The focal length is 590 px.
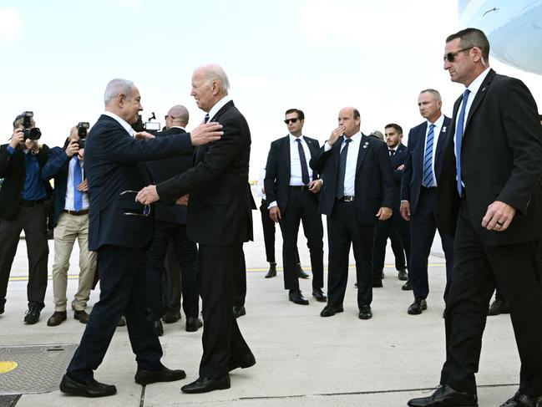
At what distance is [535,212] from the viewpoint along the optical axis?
289 centimetres

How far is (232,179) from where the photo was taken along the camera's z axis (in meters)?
3.47

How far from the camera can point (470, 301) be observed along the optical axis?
3001mm

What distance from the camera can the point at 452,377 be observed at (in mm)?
2999

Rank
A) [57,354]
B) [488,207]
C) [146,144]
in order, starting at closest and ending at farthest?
[488,207], [146,144], [57,354]

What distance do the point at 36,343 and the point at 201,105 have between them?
2.47 meters

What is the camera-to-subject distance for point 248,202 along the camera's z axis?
3.59m

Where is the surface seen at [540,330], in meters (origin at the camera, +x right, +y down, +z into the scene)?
(1.31, 0.62, 2.89)

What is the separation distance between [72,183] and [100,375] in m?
2.21

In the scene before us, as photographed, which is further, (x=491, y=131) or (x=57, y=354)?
(x=57, y=354)

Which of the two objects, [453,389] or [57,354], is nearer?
[453,389]

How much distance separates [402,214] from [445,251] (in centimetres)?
62

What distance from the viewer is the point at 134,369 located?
12.9 feet

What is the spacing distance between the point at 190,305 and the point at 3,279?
196 centimetres

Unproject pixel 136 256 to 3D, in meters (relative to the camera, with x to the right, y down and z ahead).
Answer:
(-0.80, 0.32, 3.52)

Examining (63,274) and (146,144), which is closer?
(146,144)

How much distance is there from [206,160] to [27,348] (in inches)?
88.8

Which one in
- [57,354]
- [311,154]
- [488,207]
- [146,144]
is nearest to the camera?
[488,207]

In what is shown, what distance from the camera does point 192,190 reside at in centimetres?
340

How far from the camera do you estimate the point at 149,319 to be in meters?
3.68

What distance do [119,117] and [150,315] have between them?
1.24m

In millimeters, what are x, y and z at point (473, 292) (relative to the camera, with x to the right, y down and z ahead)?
(1024, 447, 3003)

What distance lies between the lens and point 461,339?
9.79 feet
